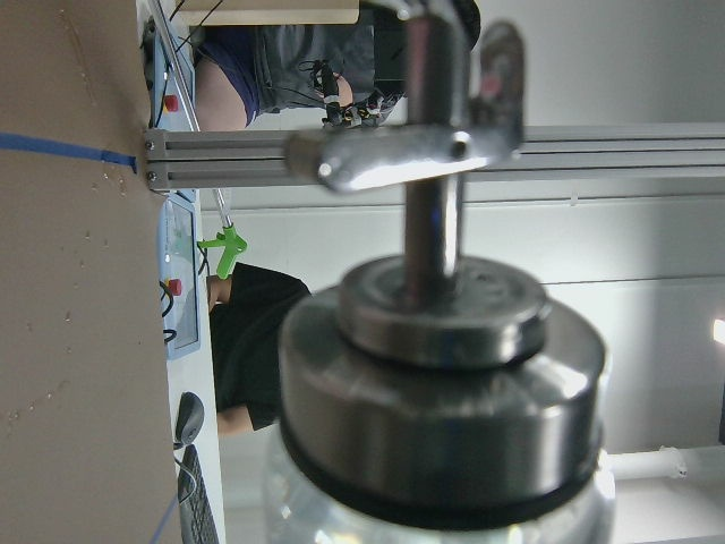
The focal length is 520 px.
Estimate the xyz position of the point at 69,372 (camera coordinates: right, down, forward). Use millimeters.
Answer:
(-221, 77, 392)

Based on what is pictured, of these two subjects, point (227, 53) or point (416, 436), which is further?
point (227, 53)

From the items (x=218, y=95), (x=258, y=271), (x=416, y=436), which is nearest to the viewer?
(x=416, y=436)

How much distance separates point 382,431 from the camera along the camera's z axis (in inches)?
6.82

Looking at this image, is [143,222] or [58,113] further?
[143,222]

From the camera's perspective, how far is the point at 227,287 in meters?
1.622

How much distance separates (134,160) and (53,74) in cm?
15.0

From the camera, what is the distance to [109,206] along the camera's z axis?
47.6cm

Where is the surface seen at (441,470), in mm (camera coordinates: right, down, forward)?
(25, 66, 172)

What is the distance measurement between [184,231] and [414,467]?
2.992 ft

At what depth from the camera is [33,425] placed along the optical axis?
342 millimetres

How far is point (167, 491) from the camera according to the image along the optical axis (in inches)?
24.11

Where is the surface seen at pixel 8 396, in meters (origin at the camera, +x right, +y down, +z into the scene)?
(-0.215, 0.076, 0.316)

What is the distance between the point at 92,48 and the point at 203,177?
0.161 m

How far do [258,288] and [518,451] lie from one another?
150.8cm

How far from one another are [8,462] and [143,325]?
24.6cm

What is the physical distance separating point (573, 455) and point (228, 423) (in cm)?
152.8

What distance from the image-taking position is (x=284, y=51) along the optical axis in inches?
58.88

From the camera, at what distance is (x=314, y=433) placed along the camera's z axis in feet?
0.632

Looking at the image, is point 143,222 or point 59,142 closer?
point 59,142

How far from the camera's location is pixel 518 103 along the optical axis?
0.237m

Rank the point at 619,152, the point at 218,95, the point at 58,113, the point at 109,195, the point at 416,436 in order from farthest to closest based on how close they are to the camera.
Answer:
1. the point at 218,95
2. the point at 619,152
3. the point at 109,195
4. the point at 58,113
5. the point at 416,436

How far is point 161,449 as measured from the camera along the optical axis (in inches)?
23.55
